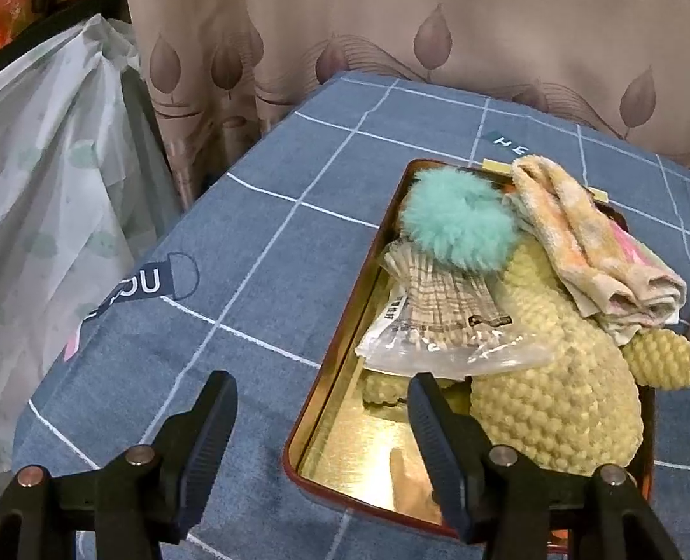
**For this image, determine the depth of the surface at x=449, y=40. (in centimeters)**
41.7 centimeters.

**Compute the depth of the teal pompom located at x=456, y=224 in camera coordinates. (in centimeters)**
20.7 centimeters.

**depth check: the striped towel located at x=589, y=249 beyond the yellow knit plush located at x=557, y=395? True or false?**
True.

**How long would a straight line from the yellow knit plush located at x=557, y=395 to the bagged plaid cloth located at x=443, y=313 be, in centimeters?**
6.6 centimeters.

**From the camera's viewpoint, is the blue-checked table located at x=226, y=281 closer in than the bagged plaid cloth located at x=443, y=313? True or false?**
False.

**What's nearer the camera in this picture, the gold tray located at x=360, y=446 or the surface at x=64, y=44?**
The gold tray located at x=360, y=446.

